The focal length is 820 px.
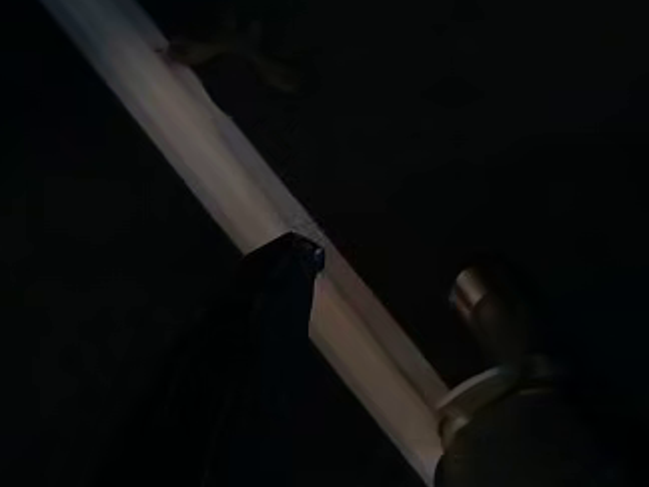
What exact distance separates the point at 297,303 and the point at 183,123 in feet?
1.840

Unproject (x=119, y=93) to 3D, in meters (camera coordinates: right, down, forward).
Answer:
(-0.157, -0.118, 0.649)

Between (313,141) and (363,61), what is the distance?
0.073 meters

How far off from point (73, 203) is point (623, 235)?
0.430 meters

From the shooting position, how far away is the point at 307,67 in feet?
2.051

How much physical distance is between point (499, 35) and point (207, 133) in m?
0.237

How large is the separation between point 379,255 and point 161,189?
0.176m

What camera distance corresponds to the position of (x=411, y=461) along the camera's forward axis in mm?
653

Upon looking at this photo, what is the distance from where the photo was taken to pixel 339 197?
0.633 metres

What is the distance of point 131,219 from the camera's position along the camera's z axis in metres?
0.660

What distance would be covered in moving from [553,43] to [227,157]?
0.266 m

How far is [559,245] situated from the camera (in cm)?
61.4

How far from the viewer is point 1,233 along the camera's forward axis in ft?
2.251

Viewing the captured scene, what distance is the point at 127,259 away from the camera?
0.666 metres

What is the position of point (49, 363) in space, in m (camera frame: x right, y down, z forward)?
(-0.215, 0.092, 0.694)

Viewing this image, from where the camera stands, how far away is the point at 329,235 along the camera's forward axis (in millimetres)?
652

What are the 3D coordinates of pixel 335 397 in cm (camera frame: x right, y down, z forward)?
(1.1, 11.8, 65.7)

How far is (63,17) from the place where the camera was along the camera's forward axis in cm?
64.8
